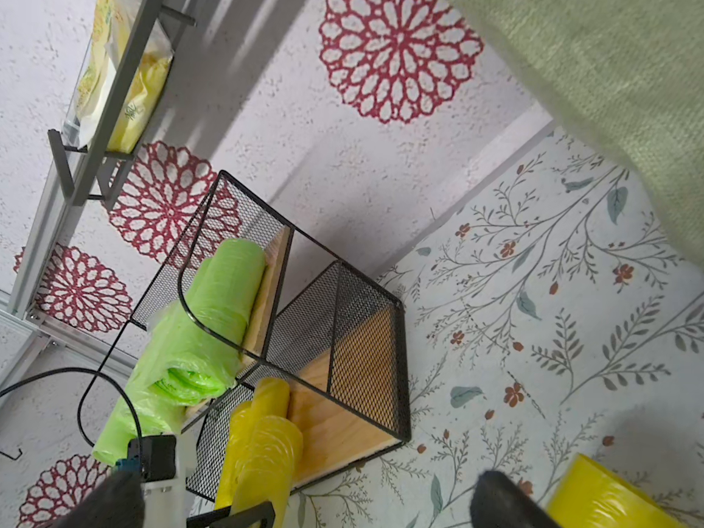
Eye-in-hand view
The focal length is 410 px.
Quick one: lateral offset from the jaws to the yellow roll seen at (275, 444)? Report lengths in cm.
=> 3.6 cm left.
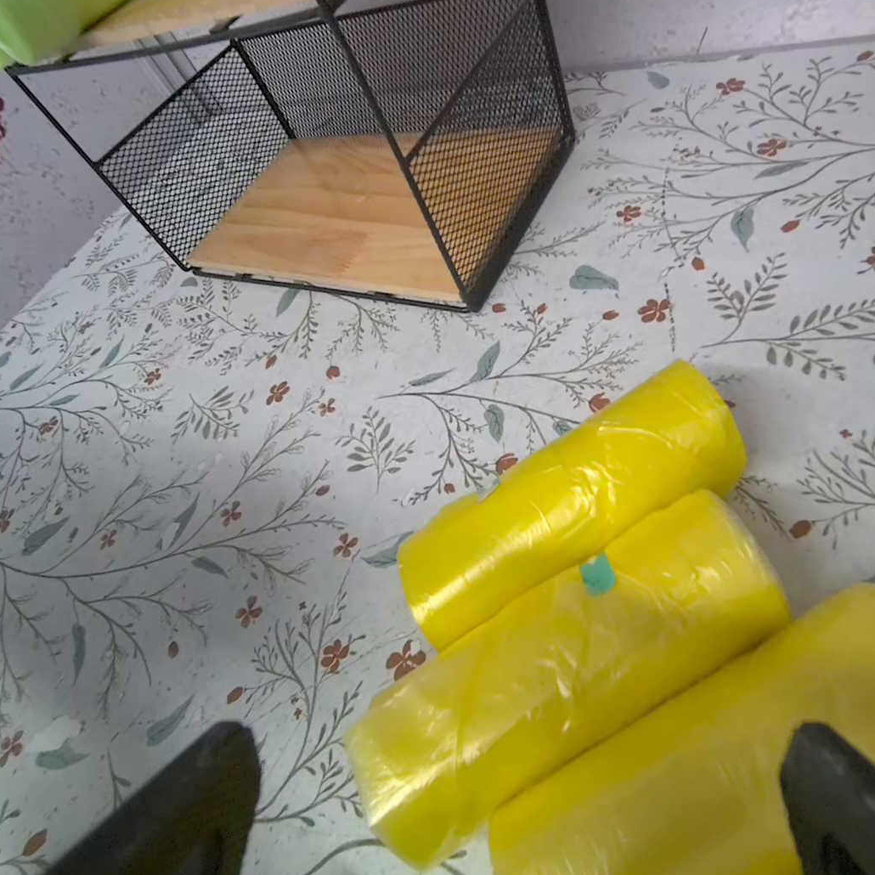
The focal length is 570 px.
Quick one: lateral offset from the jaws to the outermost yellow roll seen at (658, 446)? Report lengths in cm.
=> 4.9 cm right.
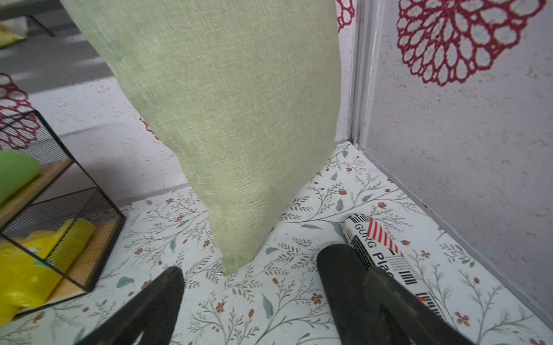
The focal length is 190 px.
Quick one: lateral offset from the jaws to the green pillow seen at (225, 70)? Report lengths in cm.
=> 5.2 cm left.
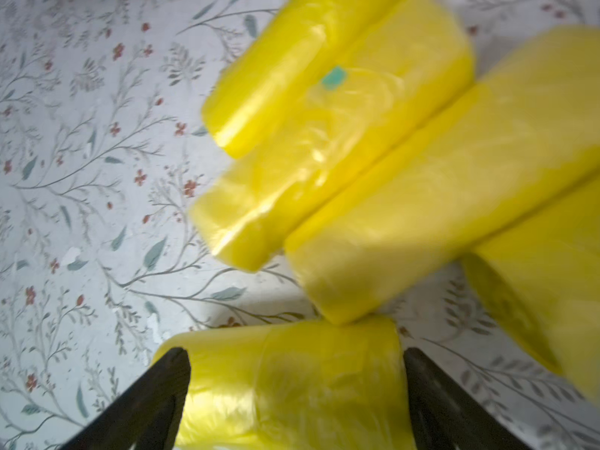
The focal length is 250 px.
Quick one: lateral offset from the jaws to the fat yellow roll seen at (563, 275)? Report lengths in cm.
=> 8.3 cm right.
